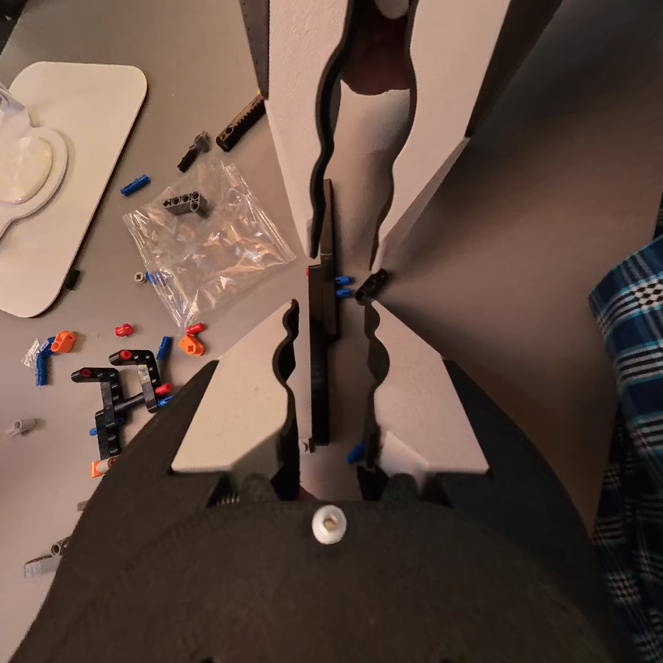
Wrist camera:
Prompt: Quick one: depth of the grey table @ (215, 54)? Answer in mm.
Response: 223 millimetres.

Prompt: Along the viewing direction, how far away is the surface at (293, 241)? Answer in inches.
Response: 7.1 inches.

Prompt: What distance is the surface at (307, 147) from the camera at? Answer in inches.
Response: 4.2 inches.

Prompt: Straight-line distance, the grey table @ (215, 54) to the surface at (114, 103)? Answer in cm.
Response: 9.5 centimetres.

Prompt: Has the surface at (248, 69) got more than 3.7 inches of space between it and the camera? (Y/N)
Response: Y.

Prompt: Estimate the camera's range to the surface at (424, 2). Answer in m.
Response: 0.079 metres.

